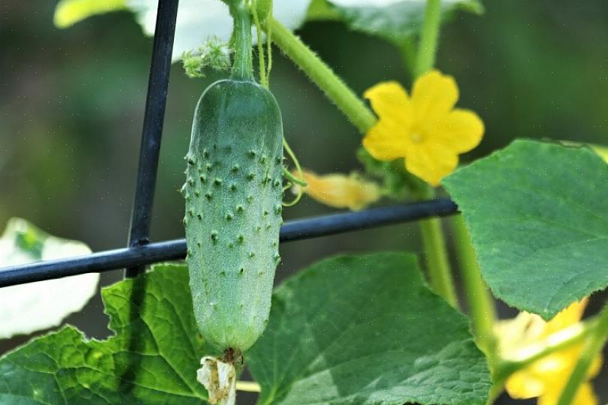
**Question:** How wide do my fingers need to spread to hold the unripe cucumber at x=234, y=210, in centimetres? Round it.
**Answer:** About 3 cm

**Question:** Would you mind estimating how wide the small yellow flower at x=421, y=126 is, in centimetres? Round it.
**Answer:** About 5 cm

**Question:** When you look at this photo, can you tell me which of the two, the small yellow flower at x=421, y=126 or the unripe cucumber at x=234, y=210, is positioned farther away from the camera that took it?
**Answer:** The small yellow flower

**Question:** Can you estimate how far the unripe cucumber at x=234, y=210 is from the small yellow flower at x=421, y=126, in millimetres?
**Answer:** About 149 mm

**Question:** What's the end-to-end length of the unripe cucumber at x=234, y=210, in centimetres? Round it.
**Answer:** About 9 cm

